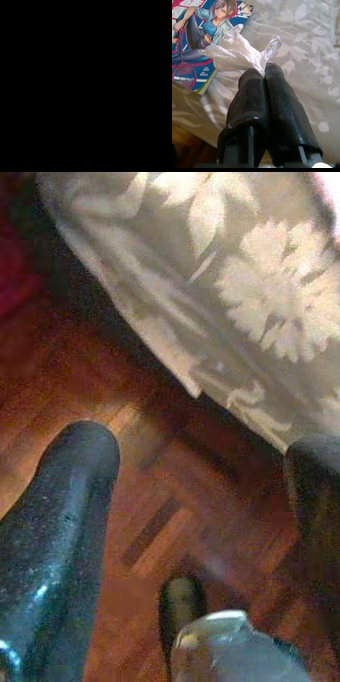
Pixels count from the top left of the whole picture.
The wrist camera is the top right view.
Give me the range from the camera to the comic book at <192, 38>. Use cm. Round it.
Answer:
26
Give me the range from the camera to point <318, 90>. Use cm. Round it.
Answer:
28
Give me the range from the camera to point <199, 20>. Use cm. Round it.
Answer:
27
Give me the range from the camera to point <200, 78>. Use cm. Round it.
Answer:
24
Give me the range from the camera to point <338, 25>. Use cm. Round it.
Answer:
32
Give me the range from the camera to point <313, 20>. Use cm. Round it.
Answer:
31
